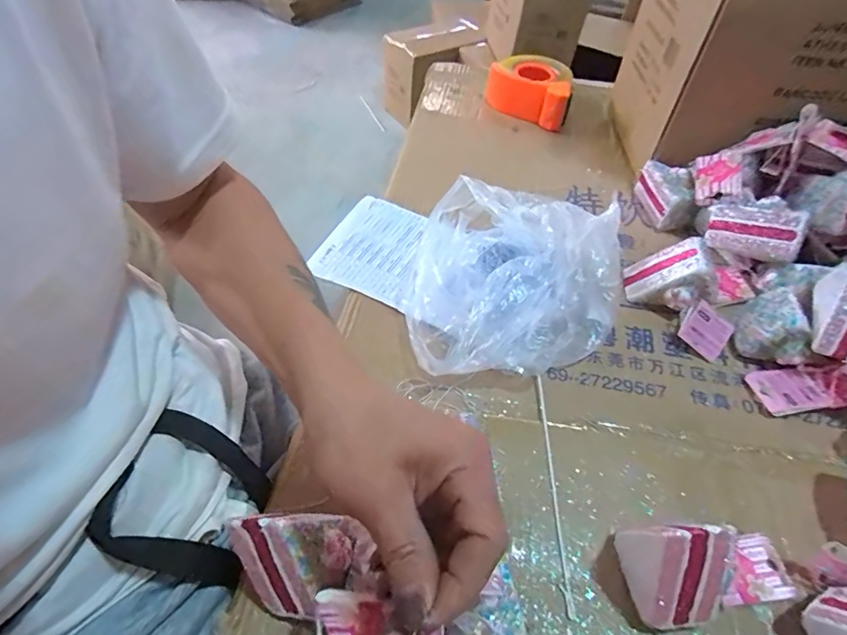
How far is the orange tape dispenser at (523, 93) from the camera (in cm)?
79.6
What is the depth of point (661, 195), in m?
0.605
